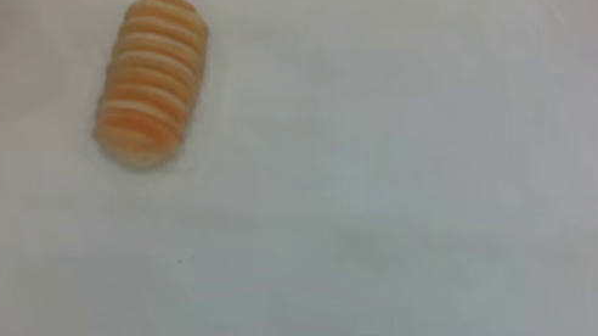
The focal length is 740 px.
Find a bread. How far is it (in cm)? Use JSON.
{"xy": [158, 60], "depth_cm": 51.8}
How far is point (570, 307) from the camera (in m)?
0.490
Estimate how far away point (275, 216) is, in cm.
50.9
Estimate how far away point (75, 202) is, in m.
0.502
